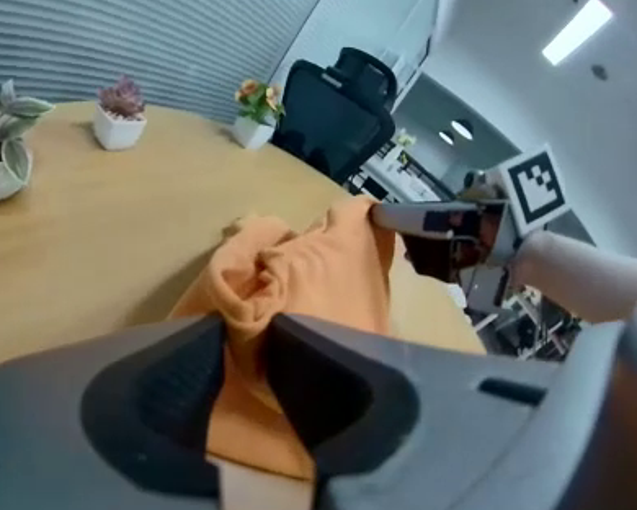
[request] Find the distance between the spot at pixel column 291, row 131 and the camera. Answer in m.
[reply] 0.964 m
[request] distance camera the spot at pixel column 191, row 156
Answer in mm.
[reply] 325 mm
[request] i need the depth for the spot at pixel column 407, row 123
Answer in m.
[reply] 3.749 m
